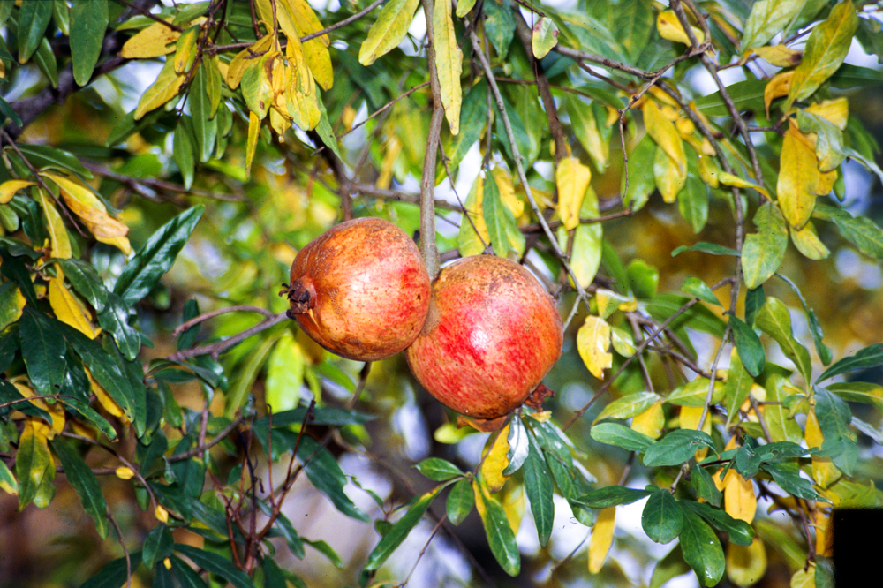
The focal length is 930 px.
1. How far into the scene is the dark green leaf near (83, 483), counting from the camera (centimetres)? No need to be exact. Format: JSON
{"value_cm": 51}
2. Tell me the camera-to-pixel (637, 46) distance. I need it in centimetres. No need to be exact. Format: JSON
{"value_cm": 61}
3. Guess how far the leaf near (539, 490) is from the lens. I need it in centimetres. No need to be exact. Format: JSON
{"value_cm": 48}
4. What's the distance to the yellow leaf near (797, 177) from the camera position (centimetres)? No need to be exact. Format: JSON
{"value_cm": 50}
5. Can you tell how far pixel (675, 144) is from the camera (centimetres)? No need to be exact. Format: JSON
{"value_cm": 55}
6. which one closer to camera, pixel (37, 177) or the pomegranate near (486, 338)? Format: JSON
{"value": "pomegranate near (486, 338)"}
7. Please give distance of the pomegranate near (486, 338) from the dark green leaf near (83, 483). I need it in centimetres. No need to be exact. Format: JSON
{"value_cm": 25}
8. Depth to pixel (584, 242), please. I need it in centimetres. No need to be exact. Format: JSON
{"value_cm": 54}
